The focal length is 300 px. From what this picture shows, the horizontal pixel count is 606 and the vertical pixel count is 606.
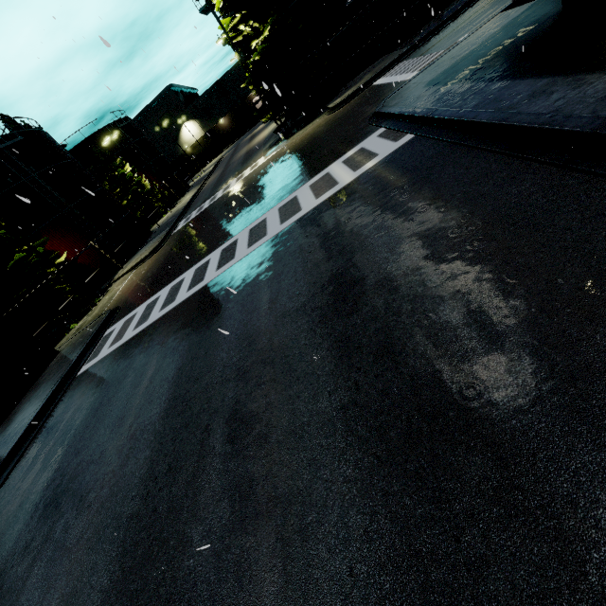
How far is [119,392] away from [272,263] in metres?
5.37

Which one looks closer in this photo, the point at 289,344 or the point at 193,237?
the point at 289,344

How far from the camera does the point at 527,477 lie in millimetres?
2312

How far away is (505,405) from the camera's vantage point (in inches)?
107

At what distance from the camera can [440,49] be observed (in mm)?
13734

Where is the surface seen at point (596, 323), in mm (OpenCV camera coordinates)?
(2662, 185, 2752)

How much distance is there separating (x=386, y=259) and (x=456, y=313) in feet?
6.06

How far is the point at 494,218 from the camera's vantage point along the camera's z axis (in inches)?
174

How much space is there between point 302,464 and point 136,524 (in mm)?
2900

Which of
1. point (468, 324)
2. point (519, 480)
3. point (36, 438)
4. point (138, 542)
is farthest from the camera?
point (36, 438)

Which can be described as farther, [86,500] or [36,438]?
[36,438]

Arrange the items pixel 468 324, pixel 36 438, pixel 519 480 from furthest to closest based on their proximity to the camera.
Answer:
pixel 36 438 > pixel 468 324 > pixel 519 480

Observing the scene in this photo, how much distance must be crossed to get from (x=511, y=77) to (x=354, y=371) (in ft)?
25.0

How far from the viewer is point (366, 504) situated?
111 inches

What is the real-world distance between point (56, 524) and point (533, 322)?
8326mm

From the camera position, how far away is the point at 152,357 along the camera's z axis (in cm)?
848

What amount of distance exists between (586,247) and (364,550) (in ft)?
12.5

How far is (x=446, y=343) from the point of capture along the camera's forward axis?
3490 millimetres

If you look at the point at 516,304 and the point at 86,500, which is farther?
the point at 86,500

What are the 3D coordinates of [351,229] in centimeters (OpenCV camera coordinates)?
(109, -164, 678)

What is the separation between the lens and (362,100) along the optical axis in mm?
16250

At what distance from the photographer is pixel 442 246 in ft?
15.3

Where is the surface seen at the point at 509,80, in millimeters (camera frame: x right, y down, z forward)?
(4556, -4910, 6672)
